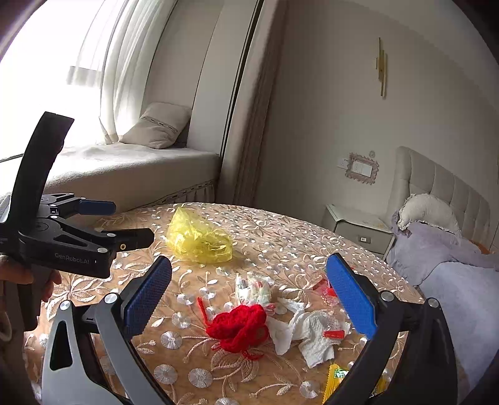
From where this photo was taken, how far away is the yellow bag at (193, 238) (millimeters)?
292 mm
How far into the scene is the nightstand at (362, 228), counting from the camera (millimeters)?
1057 mm
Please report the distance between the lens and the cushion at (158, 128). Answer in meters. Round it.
0.97 m
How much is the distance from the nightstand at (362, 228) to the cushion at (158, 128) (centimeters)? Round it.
139 cm
